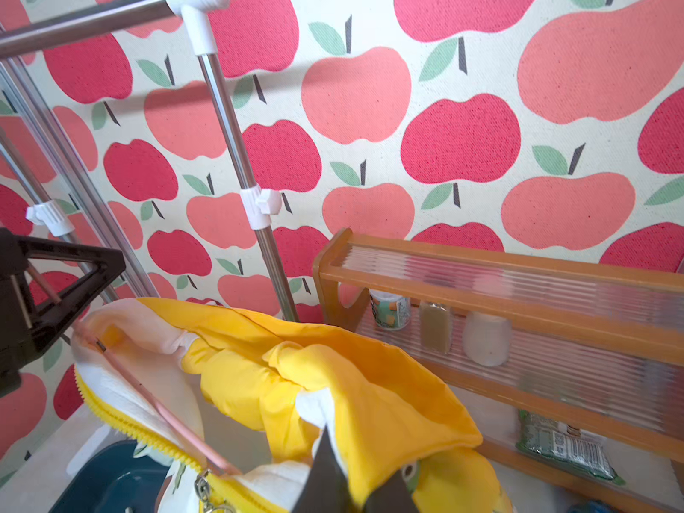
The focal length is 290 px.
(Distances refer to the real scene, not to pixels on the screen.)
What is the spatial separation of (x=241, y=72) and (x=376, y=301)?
0.435 metres

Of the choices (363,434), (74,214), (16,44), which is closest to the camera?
(363,434)

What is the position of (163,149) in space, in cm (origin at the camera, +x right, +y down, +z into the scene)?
(-37.5, -21.1, 60.9)

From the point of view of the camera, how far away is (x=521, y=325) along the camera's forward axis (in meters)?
0.292

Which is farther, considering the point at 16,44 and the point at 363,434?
the point at 16,44

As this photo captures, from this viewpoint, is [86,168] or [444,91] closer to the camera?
[444,91]

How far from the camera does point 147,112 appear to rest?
575mm

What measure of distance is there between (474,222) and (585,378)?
273 millimetres

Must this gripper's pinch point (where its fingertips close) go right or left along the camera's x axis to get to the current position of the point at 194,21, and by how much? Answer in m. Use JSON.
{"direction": "left", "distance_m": 0.143}

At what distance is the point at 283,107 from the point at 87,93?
415 millimetres

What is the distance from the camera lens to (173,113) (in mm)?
565

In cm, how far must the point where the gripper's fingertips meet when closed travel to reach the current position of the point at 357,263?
31.8

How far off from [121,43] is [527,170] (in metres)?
0.745

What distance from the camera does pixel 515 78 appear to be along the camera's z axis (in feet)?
1.342

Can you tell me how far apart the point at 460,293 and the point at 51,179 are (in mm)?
838

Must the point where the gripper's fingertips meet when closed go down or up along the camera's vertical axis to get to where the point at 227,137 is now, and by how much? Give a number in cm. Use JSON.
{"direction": "up", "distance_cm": 17.3}

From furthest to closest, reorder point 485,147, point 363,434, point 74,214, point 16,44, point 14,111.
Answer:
1. point 74,214
2. point 14,111
3. point 485,147
4. point 16,44
5. point 363,434

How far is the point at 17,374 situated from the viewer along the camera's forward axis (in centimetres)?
13.9

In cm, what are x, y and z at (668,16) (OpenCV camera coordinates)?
(40.8, -27.8, 33.5)

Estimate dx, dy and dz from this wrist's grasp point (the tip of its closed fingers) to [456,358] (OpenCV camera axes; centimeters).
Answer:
(16.7, 9.2, 32.6)

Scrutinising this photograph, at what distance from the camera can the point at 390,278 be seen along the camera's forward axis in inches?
14.49

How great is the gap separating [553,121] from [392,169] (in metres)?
0.253

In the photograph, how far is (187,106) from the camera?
0.550 meters

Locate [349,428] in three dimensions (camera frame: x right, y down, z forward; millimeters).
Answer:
(2, 43, 79)

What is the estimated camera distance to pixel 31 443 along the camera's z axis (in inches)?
24.35

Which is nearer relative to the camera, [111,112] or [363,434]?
[363,434]

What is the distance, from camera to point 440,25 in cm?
40.1
